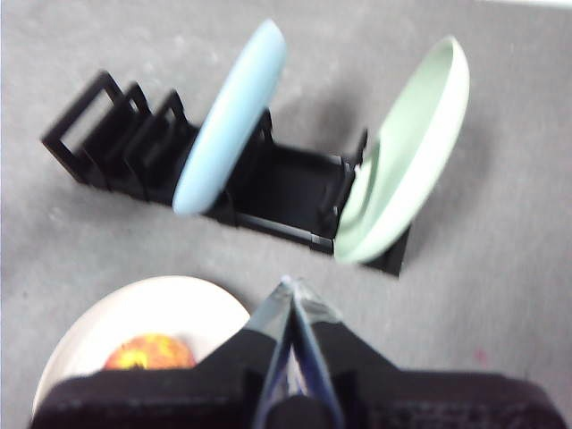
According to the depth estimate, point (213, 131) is 292 millimetres from the camera.
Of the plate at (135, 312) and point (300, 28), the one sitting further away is point (300, 28).
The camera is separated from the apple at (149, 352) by 311 millimetres.
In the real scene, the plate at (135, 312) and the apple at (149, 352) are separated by 91 millimetres, point to point.
